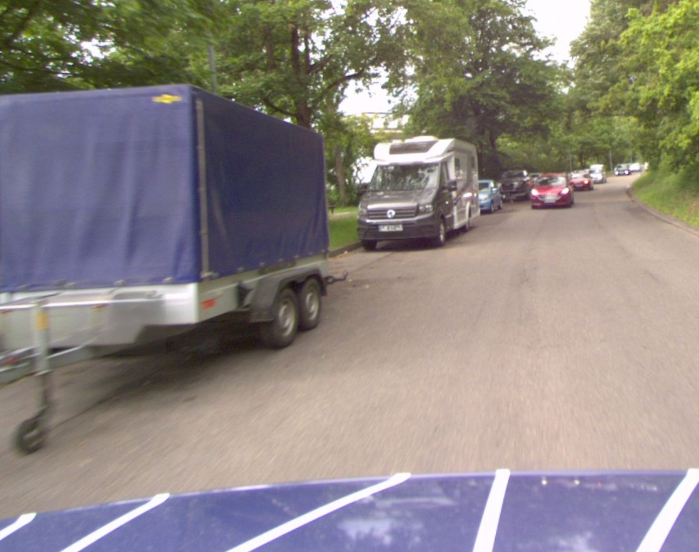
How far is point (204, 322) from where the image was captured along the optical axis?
5008 millimetres

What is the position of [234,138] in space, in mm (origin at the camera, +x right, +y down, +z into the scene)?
(-1001, -1271, 5538)

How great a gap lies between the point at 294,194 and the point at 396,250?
26.9ft

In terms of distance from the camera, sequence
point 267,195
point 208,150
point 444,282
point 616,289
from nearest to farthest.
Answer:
point 208,150 < point 267,195 < point 616,289 < point 444,282

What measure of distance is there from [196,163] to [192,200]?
75 cm

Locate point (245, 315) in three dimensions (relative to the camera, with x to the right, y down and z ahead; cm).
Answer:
(-87, 33, 574)

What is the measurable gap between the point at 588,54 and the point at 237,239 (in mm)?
33032

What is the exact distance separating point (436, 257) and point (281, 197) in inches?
264

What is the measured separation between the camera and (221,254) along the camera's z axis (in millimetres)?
5419

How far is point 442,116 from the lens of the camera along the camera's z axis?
102 feet

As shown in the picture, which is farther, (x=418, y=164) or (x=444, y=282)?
(x=418, y=164)

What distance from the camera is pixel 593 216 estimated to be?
19.6 metres

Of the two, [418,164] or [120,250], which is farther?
[418,164]

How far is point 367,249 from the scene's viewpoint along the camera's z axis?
14431 mm

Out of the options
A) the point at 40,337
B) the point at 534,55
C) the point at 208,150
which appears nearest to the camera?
the point at 40,337

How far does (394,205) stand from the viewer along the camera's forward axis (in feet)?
44.4

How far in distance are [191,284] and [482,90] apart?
26.6 metres

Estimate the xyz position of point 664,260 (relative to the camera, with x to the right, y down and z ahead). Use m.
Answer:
(5.84, -0.17, 9.70)

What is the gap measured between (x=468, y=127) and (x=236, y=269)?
25998 millimetres

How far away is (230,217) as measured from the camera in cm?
550

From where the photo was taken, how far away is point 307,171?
723 centimetres

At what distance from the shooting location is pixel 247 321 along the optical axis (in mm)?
5694

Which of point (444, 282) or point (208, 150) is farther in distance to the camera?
point (444, 282)
